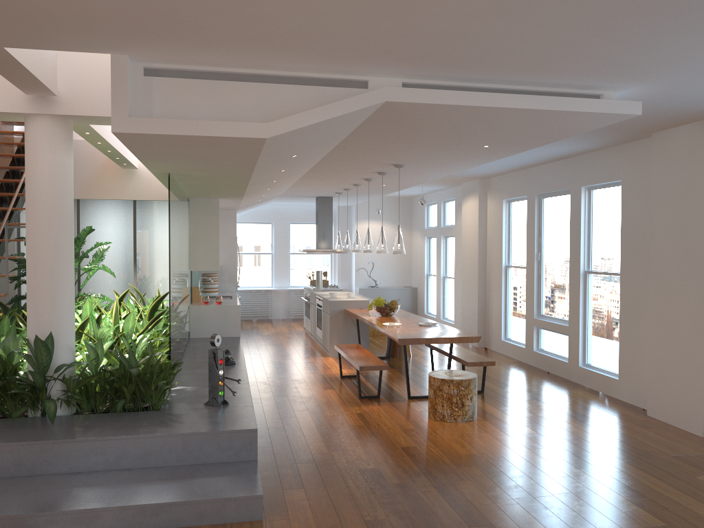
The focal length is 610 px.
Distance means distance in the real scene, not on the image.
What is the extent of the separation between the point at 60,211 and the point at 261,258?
9.10 meters

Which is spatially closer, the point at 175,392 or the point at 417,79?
the point at 417,79

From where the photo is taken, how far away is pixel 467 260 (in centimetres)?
1023

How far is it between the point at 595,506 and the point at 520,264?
5384mm

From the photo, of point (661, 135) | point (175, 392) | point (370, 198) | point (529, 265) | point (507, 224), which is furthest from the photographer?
point (370, 198)

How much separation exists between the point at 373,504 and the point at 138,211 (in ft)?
20.6

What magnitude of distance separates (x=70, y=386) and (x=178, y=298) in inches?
78.1

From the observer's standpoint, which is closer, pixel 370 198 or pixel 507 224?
pixel 507 224

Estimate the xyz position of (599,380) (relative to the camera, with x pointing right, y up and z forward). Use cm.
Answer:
(278, -131, 684)

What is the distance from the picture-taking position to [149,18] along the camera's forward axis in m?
2.91

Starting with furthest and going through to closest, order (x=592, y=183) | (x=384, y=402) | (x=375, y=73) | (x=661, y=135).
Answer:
(x=592, y=183)
(x=384, y=402)
(x=661, y=135)
(x=375, y=73)

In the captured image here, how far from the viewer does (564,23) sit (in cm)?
296

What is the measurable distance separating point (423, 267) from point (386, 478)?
28.8 ft

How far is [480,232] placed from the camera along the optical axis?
9789 millimetres

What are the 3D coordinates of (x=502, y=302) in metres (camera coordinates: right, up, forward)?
(2.29, -0.59, 9.23)

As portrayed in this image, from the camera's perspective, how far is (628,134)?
19.2 feet

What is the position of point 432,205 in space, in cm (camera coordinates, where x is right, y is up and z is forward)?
(165, 120, 1255)

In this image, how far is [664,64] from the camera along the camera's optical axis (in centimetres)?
363

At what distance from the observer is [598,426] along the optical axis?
5.51 m

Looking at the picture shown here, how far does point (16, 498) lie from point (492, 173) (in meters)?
7.32

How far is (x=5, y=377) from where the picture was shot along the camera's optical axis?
4300 millimetres

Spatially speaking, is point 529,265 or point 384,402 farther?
point 529,265

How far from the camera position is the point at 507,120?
4363 mm
